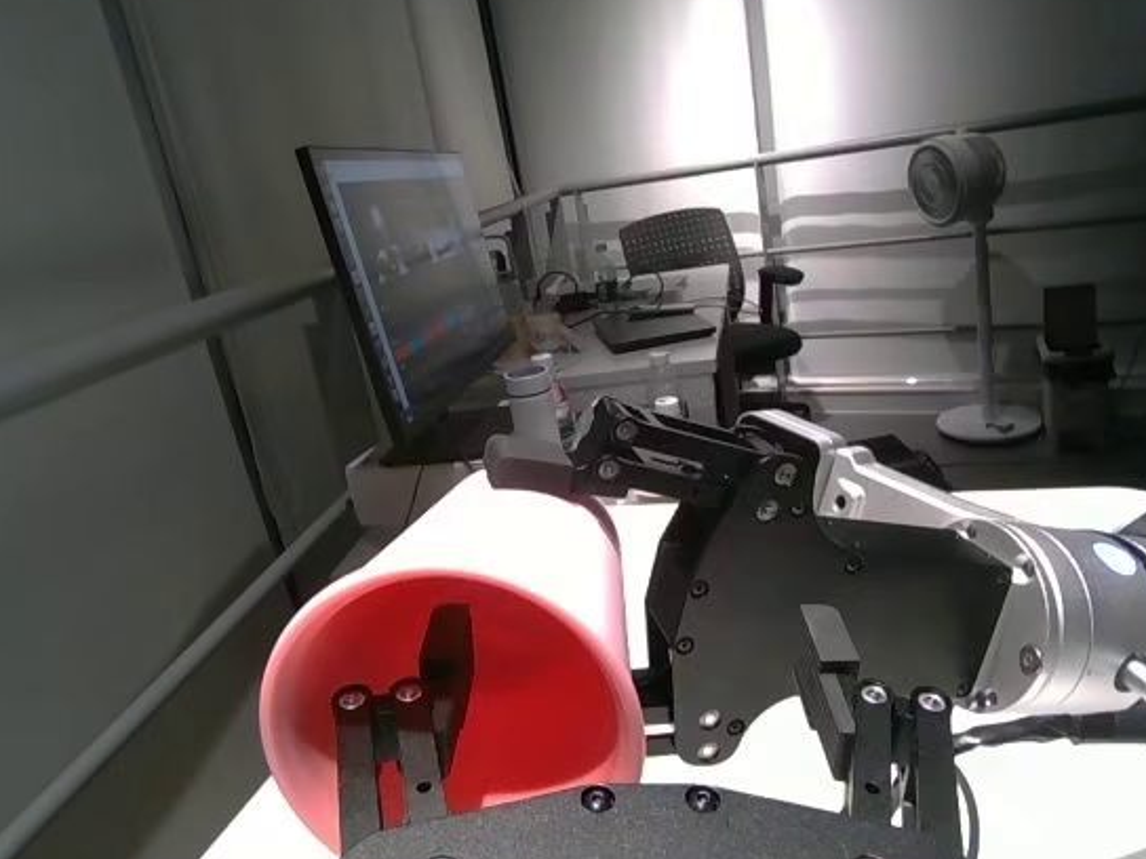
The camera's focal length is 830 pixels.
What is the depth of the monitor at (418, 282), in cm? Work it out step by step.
Real span ~ 36.7 cm
Endpoints: (376, 150), (456, 396)
Span in the image = sqrt((456 - 376)**2 + (396 - 150)**2) = 259 px
Depth = focal length * real span / span in the image = 830 * 36.7 / 259 = 117.6 cm
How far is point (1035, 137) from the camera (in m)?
3.043
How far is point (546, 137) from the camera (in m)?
3.594
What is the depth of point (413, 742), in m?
0.137
